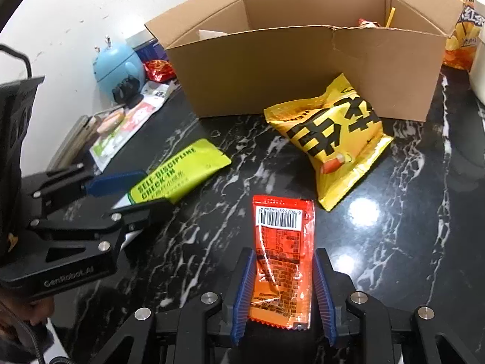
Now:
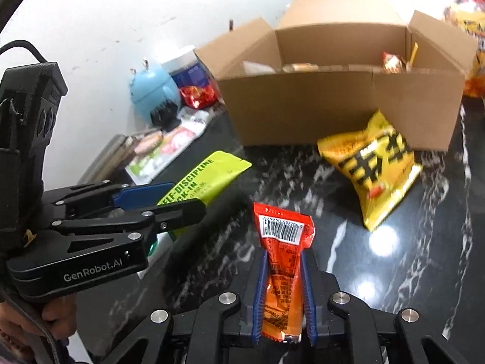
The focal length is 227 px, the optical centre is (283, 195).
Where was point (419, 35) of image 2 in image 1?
[399, 0]
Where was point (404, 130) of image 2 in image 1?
[371, 97]
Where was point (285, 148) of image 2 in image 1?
[240, 119]
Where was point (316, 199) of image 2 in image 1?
[268, 174]
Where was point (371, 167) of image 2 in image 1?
[327, 136]
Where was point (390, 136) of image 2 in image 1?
[351, 101]
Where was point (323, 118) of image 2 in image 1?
[279, 84]
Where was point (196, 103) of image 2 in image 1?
[159, 77]
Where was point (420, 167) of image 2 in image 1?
[390, 138]
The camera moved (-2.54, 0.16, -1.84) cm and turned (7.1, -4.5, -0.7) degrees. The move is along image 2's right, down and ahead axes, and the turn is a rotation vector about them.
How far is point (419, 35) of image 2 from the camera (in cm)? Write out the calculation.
Same point in image 1: (399, 0)
Lens distortion: too large to triangulate
Depth ≈ 21.5 cm
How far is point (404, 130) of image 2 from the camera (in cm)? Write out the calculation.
Same point in image 1: (371, 97)
Lens distortion: too large to triangulate
Depth ≈ 18.4 cm
